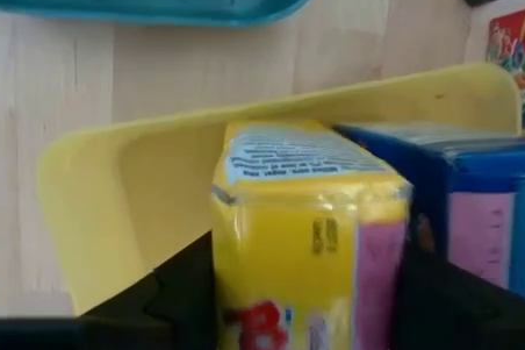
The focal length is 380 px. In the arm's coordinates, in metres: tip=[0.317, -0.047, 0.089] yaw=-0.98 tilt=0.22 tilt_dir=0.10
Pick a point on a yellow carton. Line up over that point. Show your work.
Yellow carton: at (302, 238)
Going straight down, the gripper lands at: (302, 243)
Gap right in the picture ≈ -0.008 m
Gap up in the picture ≈ 0.014 m
Picture right, in the arm's axes = (cos(yaw), sin(yaw)) = (cos(-0.98), sin(-0.98)) = (0.557, -0.830)
Picture up, in the arm's axes = (-sin(yaw), cos(yaw)) = (0.830, 0.557)
Move = gap right × picture right + gap up × picture up = -0.008 × (0.557, -0.830) + 0.014 × (0.830, 0.557) = (0.007, 0.014) m
Target = tip + move = (0.317, -0.047) + (0.007, 0.014) = (0.324, -0.033) m
Length of the move = √(0.007² + 0.014²) = 0.016 m
Lined up before moving (within 0.02 m)? 0.016 < 0.02, so yes
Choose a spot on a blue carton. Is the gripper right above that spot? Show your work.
Blue carton: at (511, 227)
Going straight down, the gripper lands at: (302, 243)
Gap right in the picture ≈ 0.043 m
Gap up in the picture ≈ 0.012 m
Picture right, in the arm's axes = (cos(yaw), sin(yaw)) = (cos(-0.98), sin(-0.98)) = (0.557, -0.830)
Picture up, in the arm's axes = (-sin(yaw), cos(yaw)) = (0.830, 0.557)
Move = gap right × picture right + gap up × picture up = 0.043 × (0.557, -0.830) + 0.012 × (0.830, 0.557) = (0.034, -0.029) m
Target = tip + move = (0.317, -0.047) + (0.034, -0.029) = (0.351, -0.076) m
Length of the move = √(0.034² + (-0.029)²) = 0.045 m
Lined up (within 0.02 m)? 0.045 ≥ 0.02, so no
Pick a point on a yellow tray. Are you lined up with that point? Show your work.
Yellow tray: at (129, 192)
Going straight down, the gripper lands at: (302, 243)
Gap right in the picture ≈ -0.074 m
Gap up in the picture ≈ -0.005 m, ignoring height (the point only appears above the landing spot because of the viewpoint)
Picture right, in the arm's axes = (cos(yaw), sin(yaw)) = (cos(-0.98), sin(-0.98)) = (0.557, -0.830)
Picture up, in the arm's axes = (-sin(yaw), cos(yaw)) = (0.830, 0.557)
Move = gap right × picture right + gap up × picture up = -0.074 × (0.557, -0.830) + (-0.005) × (0.830, 0.557) = (-0.045, 0.059) m
Target = tip + move = (0.317, -0.047) + (-0.045, 0.059) = (0.272, 0.012) m
Length of the move = √((-0.045)² + 0.059²) = 0.074 m
Lined up (within 0.02 m)? 0.074 ≥ 0.02, so no
